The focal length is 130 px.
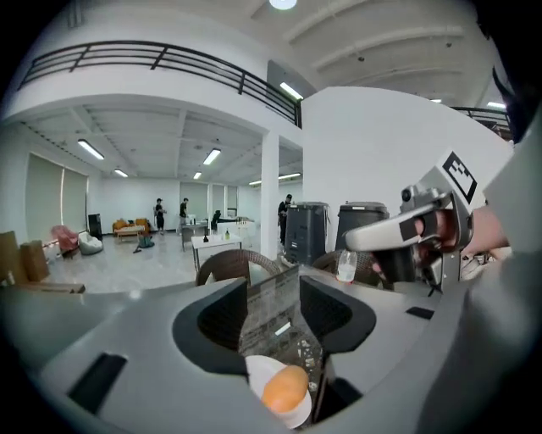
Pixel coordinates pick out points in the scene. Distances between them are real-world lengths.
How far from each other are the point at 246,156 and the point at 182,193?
3.675 m

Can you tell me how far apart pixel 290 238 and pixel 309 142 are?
6.668ft

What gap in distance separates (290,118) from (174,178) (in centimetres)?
531.6

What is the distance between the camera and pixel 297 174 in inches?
187.09

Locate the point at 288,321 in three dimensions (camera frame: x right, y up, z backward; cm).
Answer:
(5.1, -32.6, -32.7)

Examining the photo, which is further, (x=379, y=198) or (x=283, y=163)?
(x=283, y=163)

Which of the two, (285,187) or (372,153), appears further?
(285,187)

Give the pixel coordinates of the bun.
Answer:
[284, 387]

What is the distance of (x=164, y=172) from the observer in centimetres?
416.5

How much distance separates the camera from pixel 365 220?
1151mm

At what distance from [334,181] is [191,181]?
5.743 metres

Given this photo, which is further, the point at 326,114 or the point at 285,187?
the point at 285,187

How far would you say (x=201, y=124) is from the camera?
1920 mm

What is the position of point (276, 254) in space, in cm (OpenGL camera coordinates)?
(8.3, -69.4, -223.6)

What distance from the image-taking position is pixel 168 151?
2652 mm

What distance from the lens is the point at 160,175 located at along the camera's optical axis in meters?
4.277

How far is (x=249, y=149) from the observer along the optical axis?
321.1 centimetres

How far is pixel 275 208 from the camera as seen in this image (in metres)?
2.172
